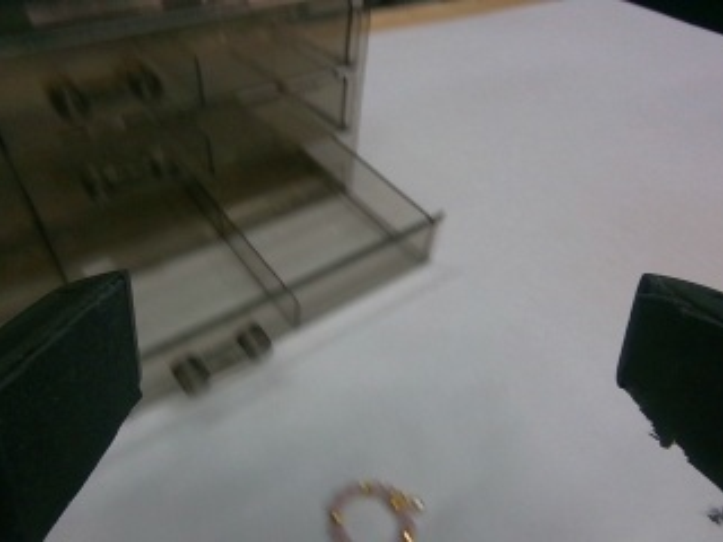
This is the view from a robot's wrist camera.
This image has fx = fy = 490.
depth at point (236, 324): 0.174 metres.
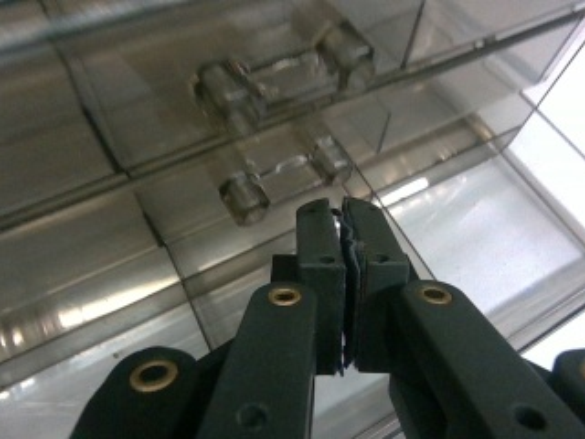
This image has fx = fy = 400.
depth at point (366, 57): 0.076 metres.
